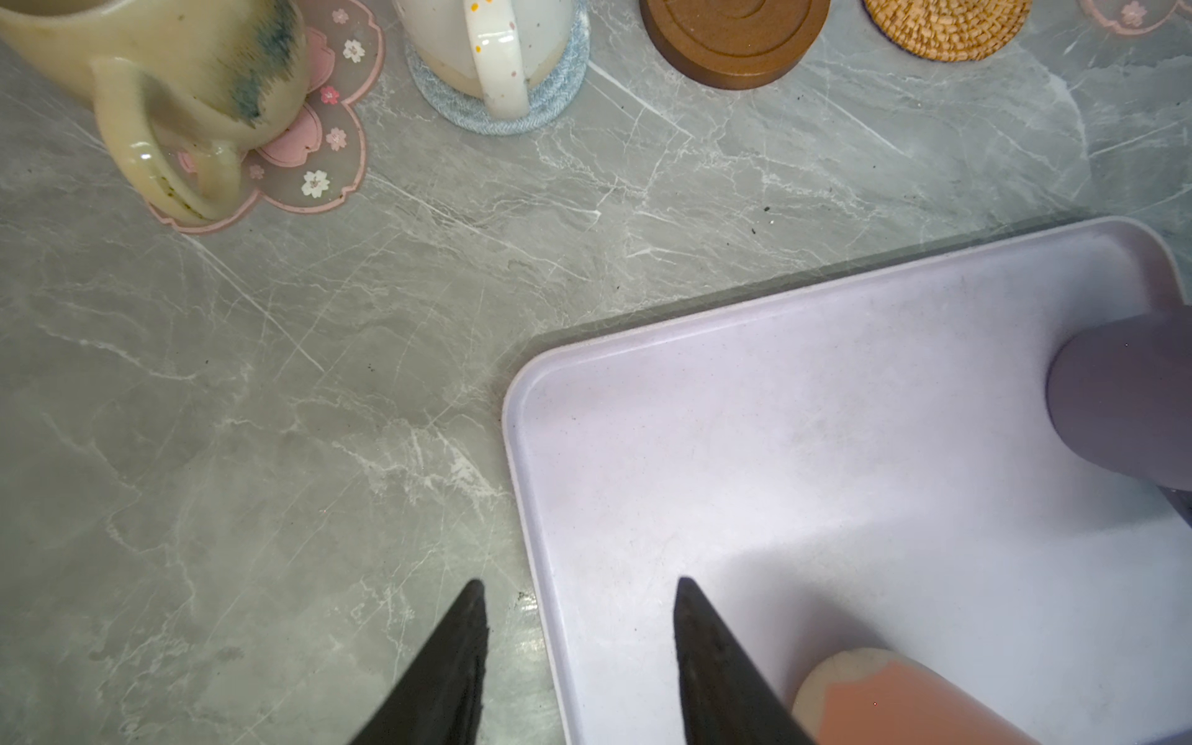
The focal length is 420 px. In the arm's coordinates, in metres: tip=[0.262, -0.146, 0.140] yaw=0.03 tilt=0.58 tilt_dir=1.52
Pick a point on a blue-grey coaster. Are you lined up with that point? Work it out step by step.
Blue-grey coaster: at (461, 110)
Spot straight below the gripper: (565, 498)
Offset right in the picture ~ -0.057 m
Offset up in the picture ~ 0.197 m
Picture right, in the arm's axes = (cos(yaw), sin(yaw)) = (cos(0.03), sin(0.03)) = (1.000, 0.030)
Picture up, in the arm's axes = (-sin(yaw), cos(yaw)) = (-0.030, 1.000)
Move = offset right * picture right + offset up * picture up = -0.057 * (1.000, 0.030) + 0.197 * (-0.030, 1.000) = (-0.063, 0.195) m
Goal = tip + move = (0.262, -0.146) + (-0.063, 0.195) = (0.199, 0.049) m
Distance to move = sqrt((-0.063)**2 + 0.195**2) = 0.205 m
Lined up (within 0.02 m)? 0.205 >= 0.02, so no
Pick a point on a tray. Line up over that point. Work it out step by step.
Tray: at (809, 446)
Spot straight below the gripper: (565, 498)
Offset right in the picture ~ 0.133 m
Offset up in the picture ~ 0.023 m
Picture right, in the arm's axes = (cos(yaw), sin(yaw)) = (cos(0.03), sin(0.03)) = (1.000, 0.030)
Picture up, in the arm's axes = (-sin(yaw), cos(yaw)) = (-0.030, 1.000)
Move = offset right * picture right + offset up * picture up = 0.133 * (1.000, 0.030) + 0.023 * (-0.030, 1.000) = (0.132, 0.027) m
Goal = tip + move = (0.262, -0.146) + (0.132, 0.027) = (0.394, -0.119) m
Distance to move = sqrt(0.132**2 + 0.027**2) = 0.135 m
Lined up before the move (within 0.02 m)? 0.135 >= 0.02, so no
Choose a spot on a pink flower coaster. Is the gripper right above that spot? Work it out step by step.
Pink flower coaster: at (303, 172)
Spot straight below the gripper: (565, 498)
Offset right in the picture ~ -0.142 m
Offset up in the picture ~ 0.164 m
Picture right, in the arm's axes = (cos(yaw), sin(yaw)) = (cos(0.03), sin(0.03)) = (1.000, 0.030)
Picture up, in the arm's axes = (-sin(yaw), cos(yaw)) = (-0.030, 1.000)
Move = offset right * picture right + offset up * picture up = -0.142 * (1.000, 0.030) + 0.164 * (-0.030, 1.000) = (-0.147, 0.160) m
Goal = tip + move = (0.262, -0.146) + (-0.147, 0.160) = (0.115, 0.014) m
Distance to move = sqrt((-0.147)**2 + 0.160**2) = 0.217 m
Lined up (within 0.02 m)? 0.217 >= 0.02, so no
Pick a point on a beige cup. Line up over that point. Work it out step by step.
Beige cup: at (188, 73)
Spot straight below the gripper: (565, 498)
Offset right in the picture ~ -0.146 m
Offset up in the picture ~ 0.163 m
Picture right, in the arm's axes = (cos(yaw), sin(yaw)) = (cos(0.03), sin(0.03)) = (1.000, 0.030)
Picture up, in the arm's axes = (-sin(yaw), cos(yaw)) = (-0.030, 1.000)
Move = offset right * picture right + offset up * picture up = -0.146 * (1.000, 0.030) + 0.163 * (-0.030, 1.000) = (-0.151, 0.159) m
Goal = tip + move = (0.262, -0.146) + (-0.151, 0.159) = (0.111, 0.013) m
Distance to move = sqrt((-0.151)**2 + 0.159**2) = 0.219 m
Lined up before the move (within 0.02 m)? 0.219 >= 0.02, so no
